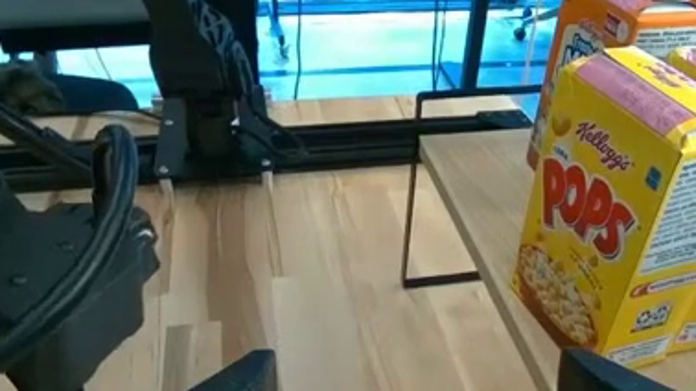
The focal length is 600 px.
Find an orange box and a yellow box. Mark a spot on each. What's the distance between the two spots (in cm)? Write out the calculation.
Orange box: pixel (621, 11), depth ≈ 30.4 cm
Yellow box: pixel (649, 161), depth ≈ 20.8 cm
Offset in the image plane ≈ 9.9 cm
Depth offset = 30.4 − 20.8 = 9.6 cm
Distance = √(offset in the image plane² + depth offset²) = √(9.9² + 9.6²) = 13.8 cm
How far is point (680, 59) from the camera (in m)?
0.25
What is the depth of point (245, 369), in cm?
9.7
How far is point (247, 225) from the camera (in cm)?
59.8
